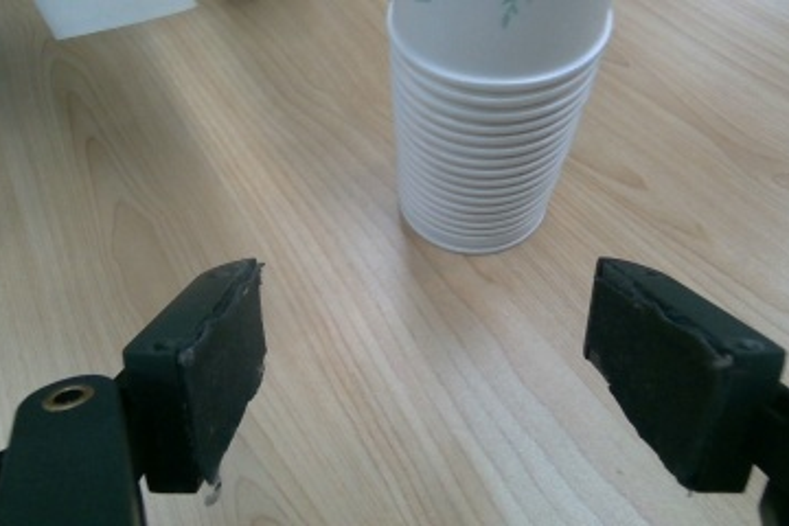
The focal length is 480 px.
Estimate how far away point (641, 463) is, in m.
0.171
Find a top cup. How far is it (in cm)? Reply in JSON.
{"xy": [502, 44], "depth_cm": 13.1}
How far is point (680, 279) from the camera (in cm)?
20.7
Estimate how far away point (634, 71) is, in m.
0.276
